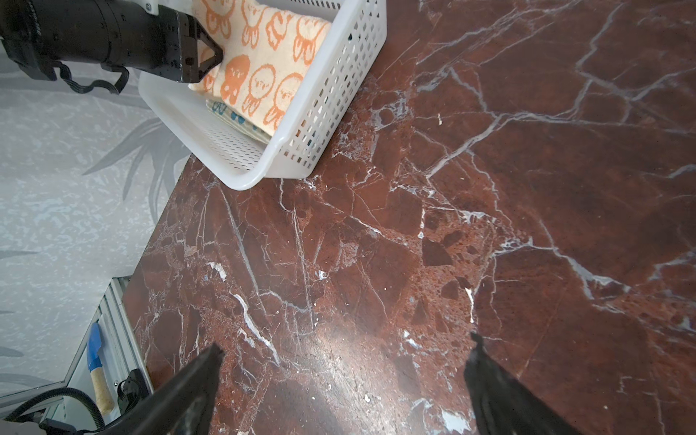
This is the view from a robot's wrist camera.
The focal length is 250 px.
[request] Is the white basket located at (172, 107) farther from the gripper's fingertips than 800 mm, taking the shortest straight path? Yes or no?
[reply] no
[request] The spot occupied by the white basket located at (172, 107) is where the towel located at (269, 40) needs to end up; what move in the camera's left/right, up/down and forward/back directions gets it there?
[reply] left by 147 mm / down by 67 mm / forward by 34 mm
